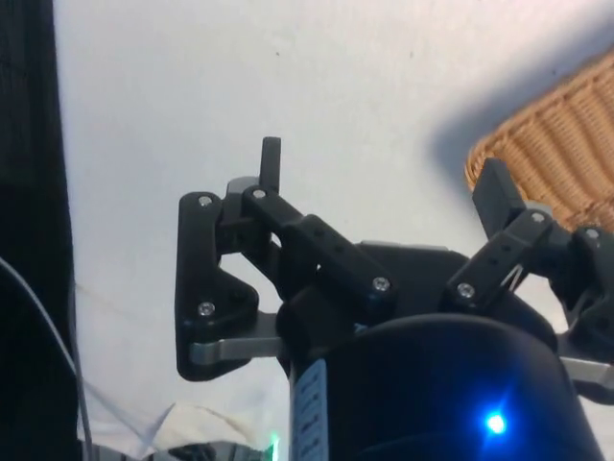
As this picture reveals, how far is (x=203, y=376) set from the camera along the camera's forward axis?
14.6cm

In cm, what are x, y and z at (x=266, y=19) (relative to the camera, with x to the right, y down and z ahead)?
(-3.5, -18.3, 48.6)

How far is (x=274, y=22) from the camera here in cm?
48.8

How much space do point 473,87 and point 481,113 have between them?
0.028 metres

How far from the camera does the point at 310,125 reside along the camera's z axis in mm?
546

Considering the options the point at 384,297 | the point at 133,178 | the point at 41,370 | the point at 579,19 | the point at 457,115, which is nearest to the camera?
the point at 384,297

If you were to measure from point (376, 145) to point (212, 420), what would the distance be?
19.23 inches

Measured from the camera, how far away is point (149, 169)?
57.9 cm

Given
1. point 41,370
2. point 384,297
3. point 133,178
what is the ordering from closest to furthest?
point 384,297, point 133,178, point 41,370

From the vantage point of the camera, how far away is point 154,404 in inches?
32.25

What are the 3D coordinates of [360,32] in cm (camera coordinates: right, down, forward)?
(4.3, -17.5, 49.1)

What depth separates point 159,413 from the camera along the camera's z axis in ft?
2.727

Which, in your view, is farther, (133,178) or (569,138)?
(133,178)

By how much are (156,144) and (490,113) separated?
1.030ft

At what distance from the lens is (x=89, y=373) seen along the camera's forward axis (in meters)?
0.778

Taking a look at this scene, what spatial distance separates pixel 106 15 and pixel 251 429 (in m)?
0.595

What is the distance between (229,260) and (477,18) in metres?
0.349

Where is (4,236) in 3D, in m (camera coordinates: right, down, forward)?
(-0.332, -0.004, 0.642)

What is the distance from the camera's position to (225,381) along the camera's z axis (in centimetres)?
78.5

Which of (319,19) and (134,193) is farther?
(134,193)

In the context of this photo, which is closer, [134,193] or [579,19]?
[579,19]

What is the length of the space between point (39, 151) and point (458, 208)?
1.379 feet

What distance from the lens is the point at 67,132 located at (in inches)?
21.94
